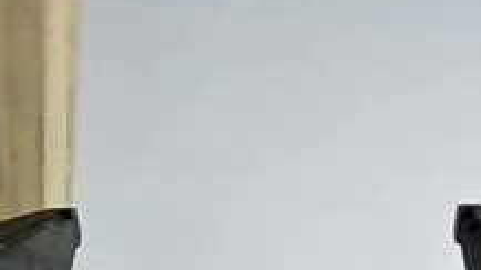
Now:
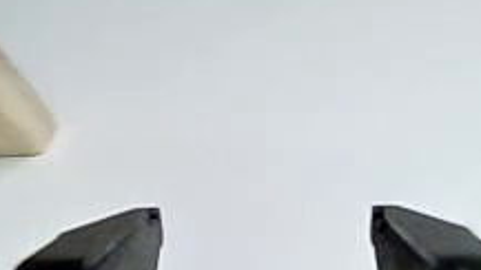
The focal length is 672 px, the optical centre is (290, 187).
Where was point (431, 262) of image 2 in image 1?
on the gripper
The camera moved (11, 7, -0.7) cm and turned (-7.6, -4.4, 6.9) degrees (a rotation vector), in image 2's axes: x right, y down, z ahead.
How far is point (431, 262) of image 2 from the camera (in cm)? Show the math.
Same point in image 1: it moves with the camera, so can't triangulate
Depth ≈ 7.4 cm
